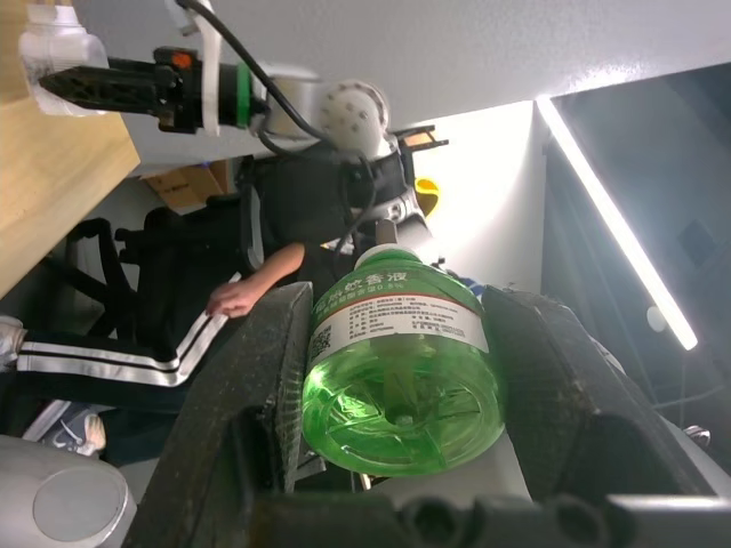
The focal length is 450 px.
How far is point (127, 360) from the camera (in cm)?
86.3
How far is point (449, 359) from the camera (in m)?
0.081
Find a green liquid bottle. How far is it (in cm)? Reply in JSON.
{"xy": [400, 384], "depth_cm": 8.4}
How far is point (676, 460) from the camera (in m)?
0.064
